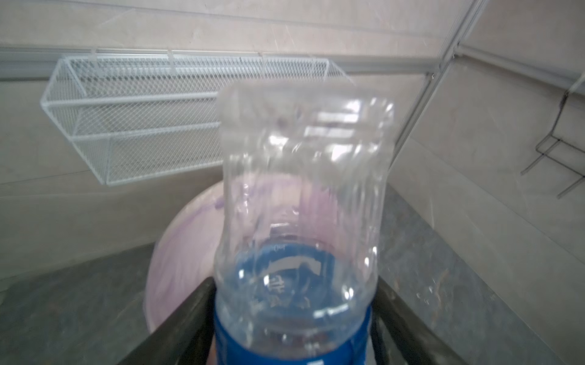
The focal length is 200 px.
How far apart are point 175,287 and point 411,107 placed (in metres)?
0.787

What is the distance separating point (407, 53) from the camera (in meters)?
0.548

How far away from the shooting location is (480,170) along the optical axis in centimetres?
60.7

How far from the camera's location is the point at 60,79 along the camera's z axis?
247mm

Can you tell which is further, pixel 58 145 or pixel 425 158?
pixel 425 158

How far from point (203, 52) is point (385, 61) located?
1.402 ft

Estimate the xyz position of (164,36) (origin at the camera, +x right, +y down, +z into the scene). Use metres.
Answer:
(-0.197, -0.196, 0.314)

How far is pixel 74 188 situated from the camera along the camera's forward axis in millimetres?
403

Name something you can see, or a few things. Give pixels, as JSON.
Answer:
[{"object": "clear plastic bottle", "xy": [301, 189]}, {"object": "white wire-mesh basket", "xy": [142, 126]}]

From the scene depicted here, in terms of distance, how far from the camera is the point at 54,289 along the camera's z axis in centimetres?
44.3

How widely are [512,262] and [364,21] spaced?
2.413ft

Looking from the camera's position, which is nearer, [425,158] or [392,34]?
[392,34]

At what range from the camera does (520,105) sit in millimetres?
505

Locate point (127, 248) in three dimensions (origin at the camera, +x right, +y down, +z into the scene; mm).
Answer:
(-422, 181, 523)

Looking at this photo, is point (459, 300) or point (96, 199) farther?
point (459, 300)

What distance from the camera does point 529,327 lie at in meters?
0.521

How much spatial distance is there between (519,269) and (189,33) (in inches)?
37.61

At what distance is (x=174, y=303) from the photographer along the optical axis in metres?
0.076
